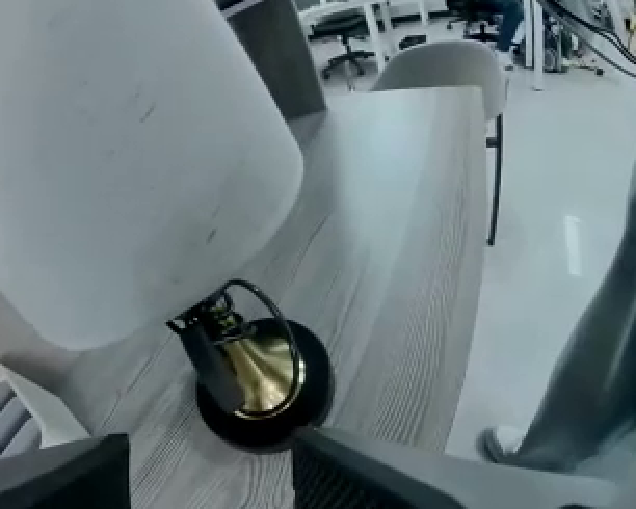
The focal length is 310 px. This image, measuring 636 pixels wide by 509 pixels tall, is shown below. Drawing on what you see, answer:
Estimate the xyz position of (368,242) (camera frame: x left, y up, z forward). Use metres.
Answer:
(-0.065, 0.016, 0.420)

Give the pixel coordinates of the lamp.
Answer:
[55, 71]

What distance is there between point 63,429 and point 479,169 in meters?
0.635

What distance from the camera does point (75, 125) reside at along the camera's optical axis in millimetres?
59

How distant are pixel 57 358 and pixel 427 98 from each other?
0.847 m

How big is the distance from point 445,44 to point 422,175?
48.8 cm

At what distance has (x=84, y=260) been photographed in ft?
0.238

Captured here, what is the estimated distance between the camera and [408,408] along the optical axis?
0.888ft

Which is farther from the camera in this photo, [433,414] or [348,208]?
[348,208]

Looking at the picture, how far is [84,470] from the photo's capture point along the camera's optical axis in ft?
0.153

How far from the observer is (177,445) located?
25.5 centimetres

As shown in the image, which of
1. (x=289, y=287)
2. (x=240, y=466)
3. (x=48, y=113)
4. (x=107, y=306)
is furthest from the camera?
(x=289, y=287)

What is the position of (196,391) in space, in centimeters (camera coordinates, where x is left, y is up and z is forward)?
(12.3, -14.9, 29.9)

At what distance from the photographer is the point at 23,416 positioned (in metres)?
0.209

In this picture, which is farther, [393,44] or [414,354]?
[393,44]

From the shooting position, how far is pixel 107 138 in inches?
2.54

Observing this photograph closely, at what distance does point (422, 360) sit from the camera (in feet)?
0.986

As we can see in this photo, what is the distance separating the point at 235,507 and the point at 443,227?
386mm
